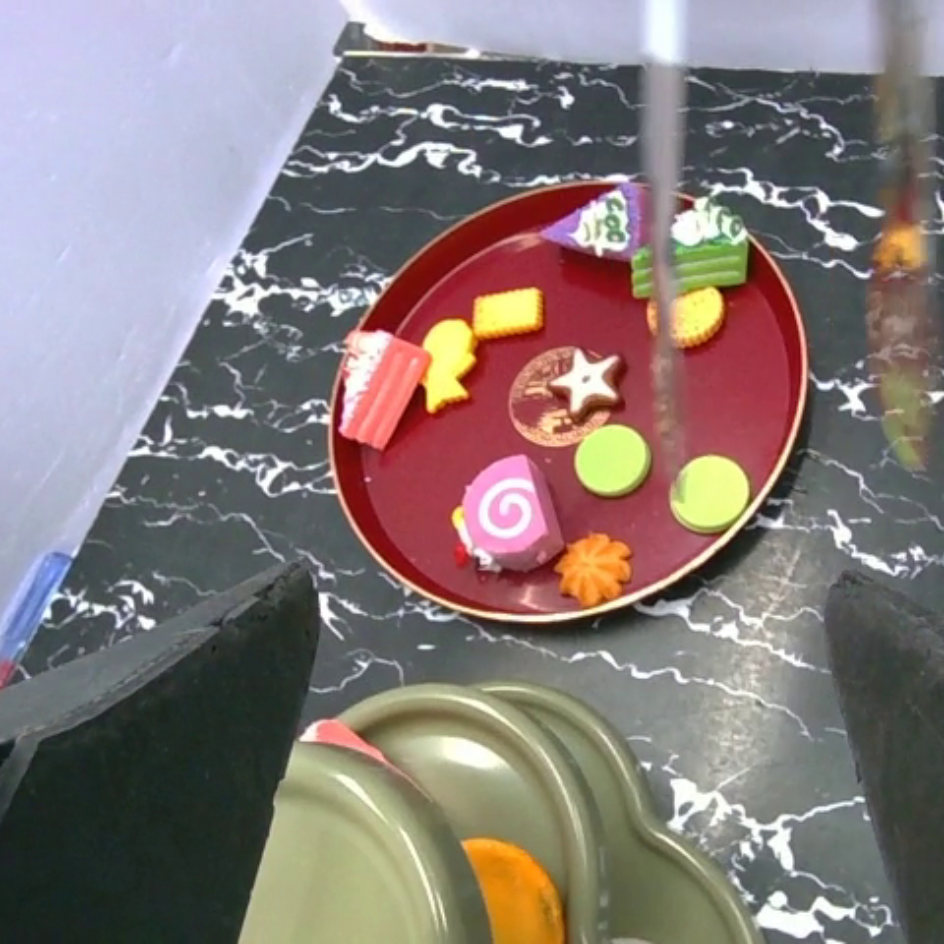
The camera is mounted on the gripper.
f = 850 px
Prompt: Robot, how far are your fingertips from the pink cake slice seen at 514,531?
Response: approximately 32.7cm

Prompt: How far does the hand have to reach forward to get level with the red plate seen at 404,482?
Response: approximately 26.6cm

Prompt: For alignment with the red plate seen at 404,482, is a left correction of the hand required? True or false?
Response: true

